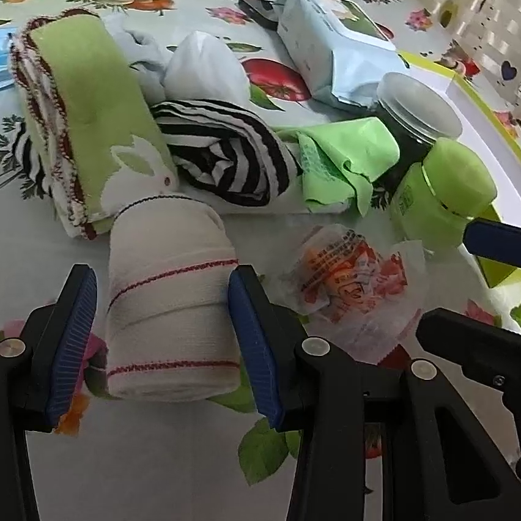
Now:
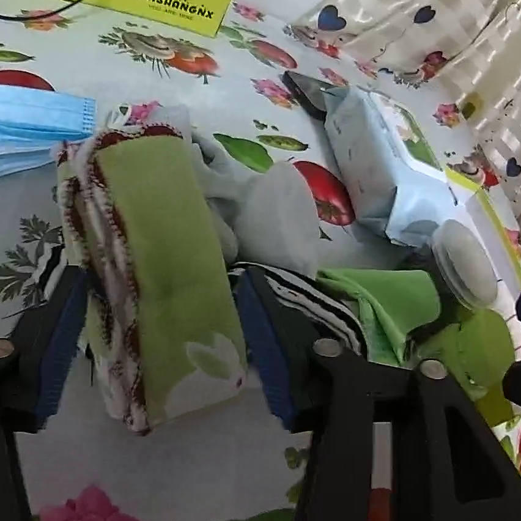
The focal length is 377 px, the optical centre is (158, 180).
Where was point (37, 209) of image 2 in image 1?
[15, 111]
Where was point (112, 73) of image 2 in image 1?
hidden
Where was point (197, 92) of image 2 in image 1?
[153, 22]
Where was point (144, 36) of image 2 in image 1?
out of view
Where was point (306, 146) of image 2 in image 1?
[258, 48]
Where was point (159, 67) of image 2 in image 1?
[118, 10]
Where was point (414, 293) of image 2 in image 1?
[366, 136]
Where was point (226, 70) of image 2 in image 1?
[182, 5]
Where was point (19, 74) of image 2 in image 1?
hidden
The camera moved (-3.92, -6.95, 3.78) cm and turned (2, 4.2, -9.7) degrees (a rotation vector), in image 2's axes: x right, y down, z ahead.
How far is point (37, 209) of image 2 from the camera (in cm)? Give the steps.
In image 1: (15, 111)
Lens distortion: too large to triangulate
Estimated depth ≈ 18.9 cm
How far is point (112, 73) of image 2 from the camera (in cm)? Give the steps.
In image 1: hidden, so can't triangulate
Estimated depth ≈ 29.7 cm
